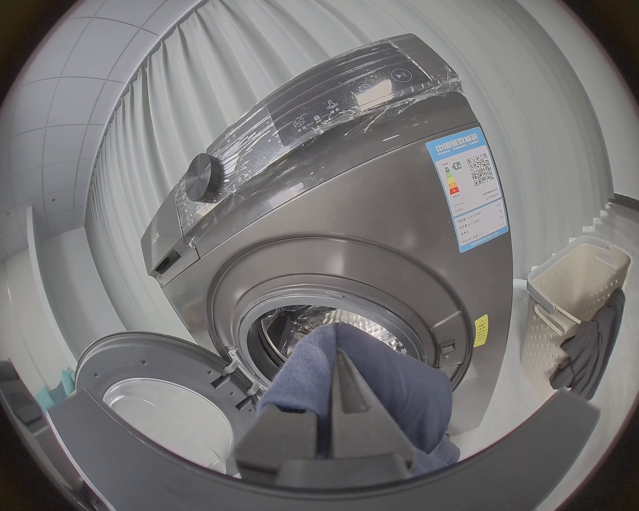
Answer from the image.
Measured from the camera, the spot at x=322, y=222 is 7 in away.
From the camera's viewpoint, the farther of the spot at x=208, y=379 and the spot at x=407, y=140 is the spot at x=208, y=379.
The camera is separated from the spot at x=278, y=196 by 7 in.
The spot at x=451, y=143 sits 5 in from the camera.
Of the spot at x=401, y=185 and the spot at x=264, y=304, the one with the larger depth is the spot at x=264, y=304.
